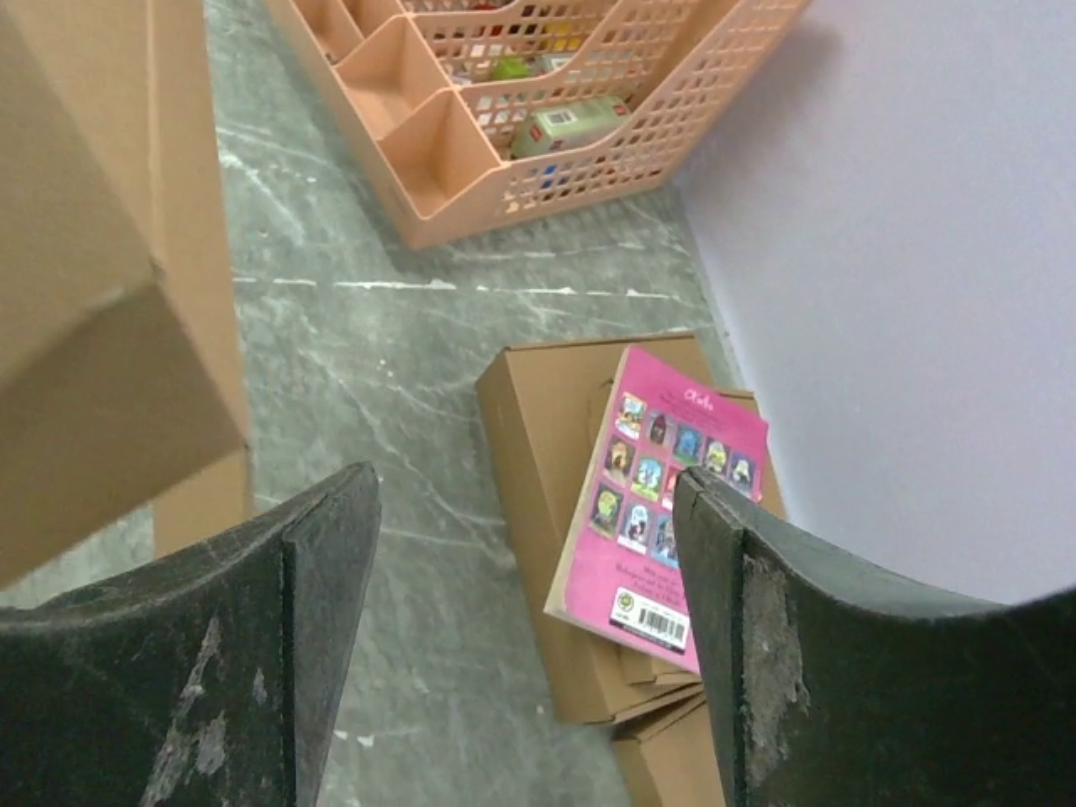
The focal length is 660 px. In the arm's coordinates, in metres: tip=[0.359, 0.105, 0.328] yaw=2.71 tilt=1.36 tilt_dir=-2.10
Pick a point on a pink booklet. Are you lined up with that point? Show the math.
Pink booklet: pixel (617, 587)
Going straight down, the gripper lands at: (334, 631)
Offset right in the image ≈ 0.147 m
Offset up in the image ≈ 0.023 m
Image right, in the arm's axes = (cos(yaw), sin(yaw)) = (cos(2.71), sin(2.71)) = (-0.908, 0.418)
Image up, in the arm's axes = (-sin(yaw), cos(yaw)) = (-0.418, -0.908)
Move = offset right × image right + offset up × image up = 0.147 × (-0.908, 0.418) + 0.023 × (-0.418, -0.908) = (-0.143, 0.041) m
New position = tip + move = (0.359, 0.105) + (-0.143, 0.041) = (0.216, 0.146) m
Distance to move = √((-0.143)² + 0.041²) = 0.149 m
Lined up (within 0.02 m)? 0.149 ≥ 0.02, so no
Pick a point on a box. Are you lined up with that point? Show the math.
Box: pixel (666, 757)
Going straight down, the gripper lands at: (334, 631)
Offset right in the image ≈ 0.220 m
Offset up in the image ≈ -0.071 m
Image right, in the arm's axes = (cos(yaw), sin(yaw)) = (cos(2.71), sin(2.71)) = (-0.908, 0.418)
Image up, in the arm's axes = (-sin(yaw), cos(yaw)) = (-0.418, -0.908)
Move = offset right × image right + offset up × image up = 0.220 × (-0.908, 0.418) + (-0.071) × (-0.418, -0.908) = (-0.170, 0.156) m
New position = tip + move = (0.359, 0.105) + (-0.170, 0.156) = (0.189, 0.261) m
Distance to move = √((-0.170)² + 0.156²) = 0.231 m
Lined up (within 0.02 m)? 0.231 ≥ 0.02, so no
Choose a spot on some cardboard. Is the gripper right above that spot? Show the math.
Cardboard: pixel (535, 419)
Going straight down, the gripper lands at: (334, 631)
Offset right in the image ≈ 0.108 m
Offset up in the image ≈ 0.143 m
Image right, in the arm's axes = (cos(yaw), sin(yaw)) = (cos(2.71), sin(2.71)) = (-0.908, 0.418)
Image up, in the arm's axes = (-sin(yaw), cos(yaw)) = (-0.418, -0.908)
Move = offset right × image right + offset up × image up = 0.108 × (-0.908, 0.418) + 0.143 × (-0.418, -0.908) = (-0.158, -0.085) m
New position = tip + move = (0.359, 0.105) + (-0.158, -0.085) = (0.201, 0.020) m
Distance to move = √((-0.158)² + (-0.085)²) = 0.179 m
Lined up (within 0.02 m)? 0.179 ≥ 0.02, so no
